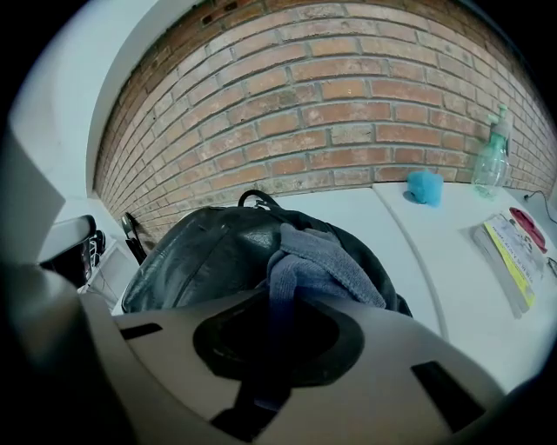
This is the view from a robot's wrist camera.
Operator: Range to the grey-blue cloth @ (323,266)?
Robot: Roughly 10.1 cm.
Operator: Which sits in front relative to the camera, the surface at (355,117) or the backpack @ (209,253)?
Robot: The backpack @ (209,253).
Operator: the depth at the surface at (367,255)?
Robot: Roughly 11.9 cm.
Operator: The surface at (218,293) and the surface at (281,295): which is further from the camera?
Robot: The surface at (218,293).
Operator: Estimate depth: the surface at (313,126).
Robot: Roughly 28.4 cm.
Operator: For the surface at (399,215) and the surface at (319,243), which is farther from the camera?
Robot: The surface at (399,215).
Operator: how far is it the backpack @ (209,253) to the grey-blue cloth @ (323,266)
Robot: Roughly 13.0 cm.
